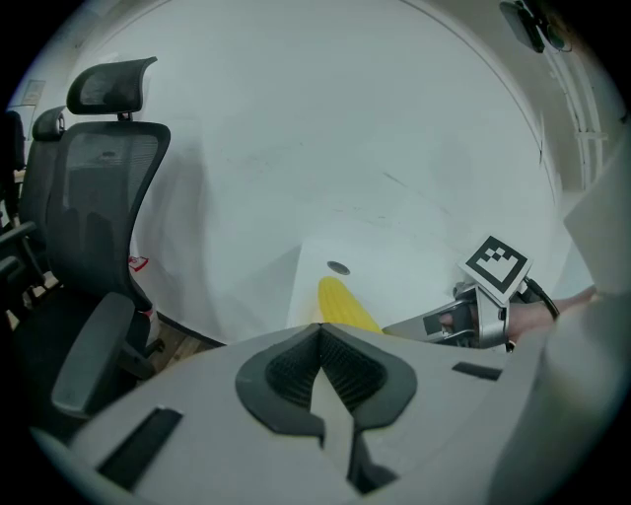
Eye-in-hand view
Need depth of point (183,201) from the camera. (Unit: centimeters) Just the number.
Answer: 44.1
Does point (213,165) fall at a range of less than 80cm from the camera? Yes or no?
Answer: Yes.
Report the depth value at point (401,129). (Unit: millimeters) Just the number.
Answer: 374
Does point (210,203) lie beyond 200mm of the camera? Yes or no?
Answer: Yes.
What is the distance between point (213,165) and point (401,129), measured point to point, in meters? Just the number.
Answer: 0.644
